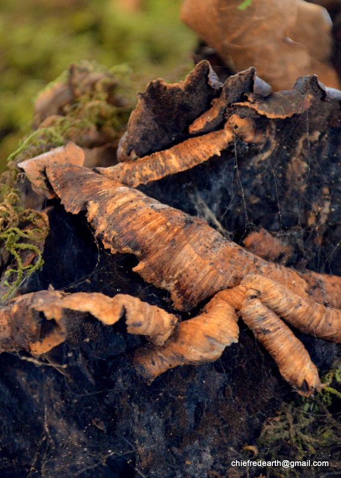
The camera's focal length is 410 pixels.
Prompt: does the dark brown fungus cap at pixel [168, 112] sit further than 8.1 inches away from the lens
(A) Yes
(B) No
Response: (B)

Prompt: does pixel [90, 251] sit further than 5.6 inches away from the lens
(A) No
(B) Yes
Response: (A)

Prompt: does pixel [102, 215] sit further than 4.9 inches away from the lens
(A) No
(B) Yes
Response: (A)

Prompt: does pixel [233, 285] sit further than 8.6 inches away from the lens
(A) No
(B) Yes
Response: (A)

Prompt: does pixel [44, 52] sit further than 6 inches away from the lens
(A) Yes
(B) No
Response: (B)

